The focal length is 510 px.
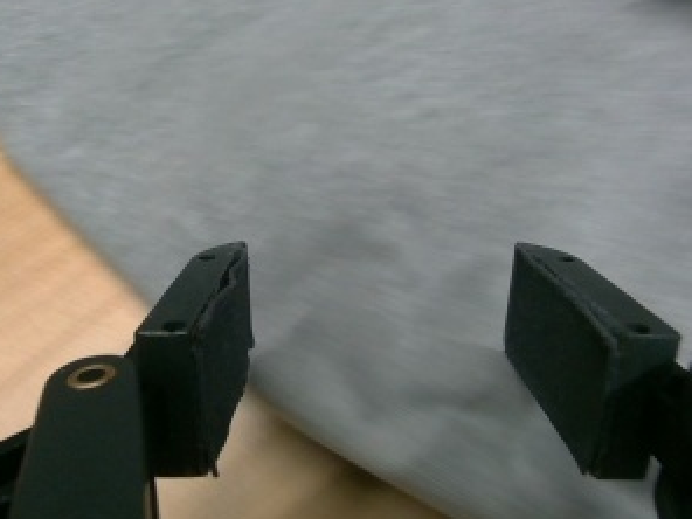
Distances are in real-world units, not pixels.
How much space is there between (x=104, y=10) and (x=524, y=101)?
0.151 meters

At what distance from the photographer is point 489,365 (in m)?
0.099

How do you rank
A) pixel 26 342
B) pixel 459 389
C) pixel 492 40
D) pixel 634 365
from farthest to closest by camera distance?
pixel 492 40 > pixel 26 342 > pixel 459 389 > pixel 634 365

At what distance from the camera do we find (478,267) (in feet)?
0.371

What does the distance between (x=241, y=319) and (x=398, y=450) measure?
0.038 m

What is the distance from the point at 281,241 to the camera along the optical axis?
134 millimetres

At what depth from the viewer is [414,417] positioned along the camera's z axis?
0.096m

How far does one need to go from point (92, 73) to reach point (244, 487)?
0.459ft

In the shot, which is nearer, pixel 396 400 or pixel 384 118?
pixel 396 400

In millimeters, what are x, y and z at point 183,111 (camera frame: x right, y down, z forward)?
(-50, -46, 154)

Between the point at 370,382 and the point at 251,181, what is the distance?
69 mm

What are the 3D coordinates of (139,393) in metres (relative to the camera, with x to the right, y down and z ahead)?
(-0.026, 0.017, 0.062)

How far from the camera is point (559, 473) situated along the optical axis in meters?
0.089

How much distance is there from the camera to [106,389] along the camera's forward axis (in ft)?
0.203

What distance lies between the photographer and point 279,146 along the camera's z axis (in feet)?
0.474

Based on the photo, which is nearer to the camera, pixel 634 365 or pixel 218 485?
pixel 634 365

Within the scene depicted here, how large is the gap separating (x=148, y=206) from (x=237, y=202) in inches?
1.02

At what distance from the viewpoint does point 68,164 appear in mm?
150

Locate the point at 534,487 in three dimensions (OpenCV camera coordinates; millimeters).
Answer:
(32, 39, 89)

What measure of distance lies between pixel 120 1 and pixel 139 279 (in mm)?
115

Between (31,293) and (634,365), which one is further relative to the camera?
(31,293)

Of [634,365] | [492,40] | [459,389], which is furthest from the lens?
[492,40]

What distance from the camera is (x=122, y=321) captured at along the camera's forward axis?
130mm
